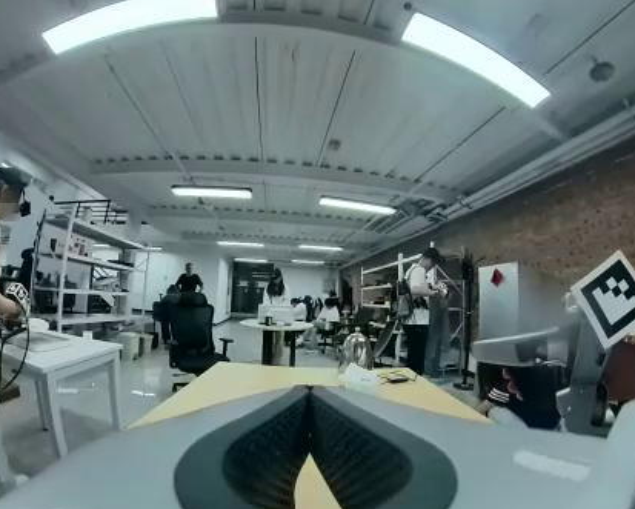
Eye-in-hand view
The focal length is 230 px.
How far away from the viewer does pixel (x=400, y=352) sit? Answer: 12.8 feet.
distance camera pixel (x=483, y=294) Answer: 7.6 feet.
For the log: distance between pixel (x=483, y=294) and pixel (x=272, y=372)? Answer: 8.2 feet.
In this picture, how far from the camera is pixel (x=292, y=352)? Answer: 9.6 feet.
